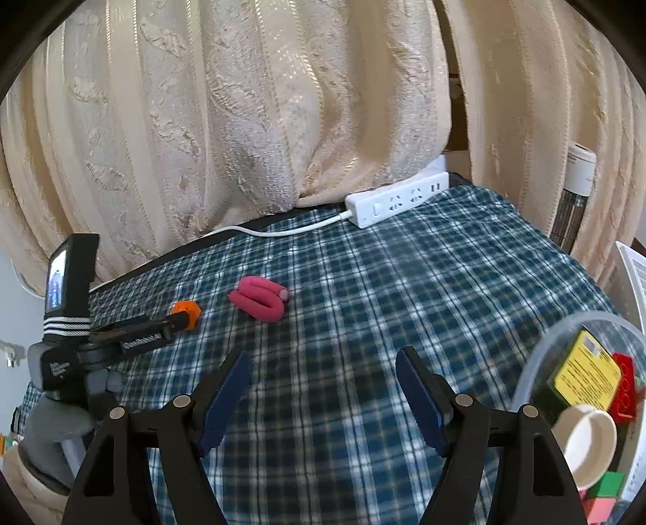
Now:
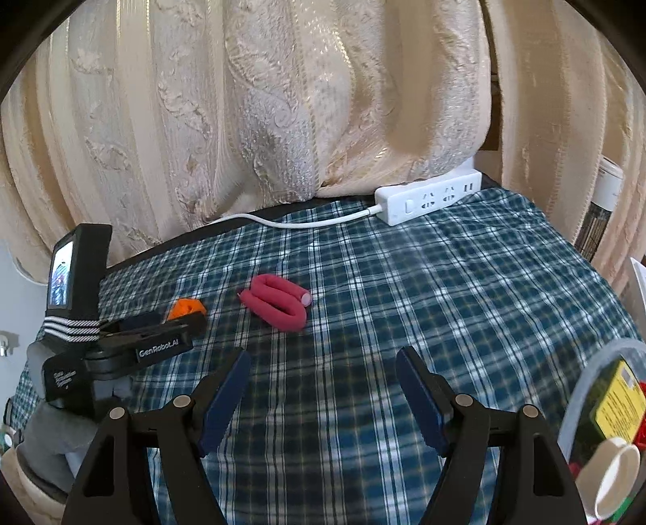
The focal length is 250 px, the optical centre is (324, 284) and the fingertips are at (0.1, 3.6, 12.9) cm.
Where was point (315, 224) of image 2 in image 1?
[294, 231]
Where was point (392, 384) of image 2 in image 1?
[354, 361]
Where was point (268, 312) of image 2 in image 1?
[253, 308]
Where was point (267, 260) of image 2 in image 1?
[253, 265]
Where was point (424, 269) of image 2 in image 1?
[388, 263]
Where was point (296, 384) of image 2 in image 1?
[275, 364]
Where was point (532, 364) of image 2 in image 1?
[489, 339]
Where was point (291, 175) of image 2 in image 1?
[271, 190]
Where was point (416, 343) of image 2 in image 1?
[377, 325]
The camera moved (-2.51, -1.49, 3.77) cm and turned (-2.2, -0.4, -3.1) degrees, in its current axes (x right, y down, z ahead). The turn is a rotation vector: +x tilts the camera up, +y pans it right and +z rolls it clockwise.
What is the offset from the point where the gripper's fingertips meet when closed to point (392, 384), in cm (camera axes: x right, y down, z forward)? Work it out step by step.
Same point in image 1: (354, 361)
Lens distortion: too large to triangulate
Depth by eye ≈ 16.5 cm
Right of the camera ≈ 4.9 cm
Down from the camera ≈ 7.2 cm
Offset = (right, down, depth) - fingertips = (4.9, 7.2, 16.5) - (0.1, 3.6, 12.9) = (4.8, 3.6, 3.6) cm
Between the fingers? no
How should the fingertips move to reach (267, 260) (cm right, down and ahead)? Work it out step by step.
Same point in image 1: (253, 265)
Lens distortion: too large to triangulate
Depth by eye ≈ 30.0 cm
Right of the camera = (x - centre x) · depth / focal length = (267 - 324) · 30.0 / 250 = -6.8 cm
Down from the camera = (y - centre y) · depth / focal length = (260 - 284) · 30.0 / 250 = -2.9 cm
Offset = (right, down, depth) - fingertips = (-6.8, -2.9, 30.0) - (0.1, 3.6, 12.9) = (-6.9, -6.5, 17.1) cm
Between the fingers? no
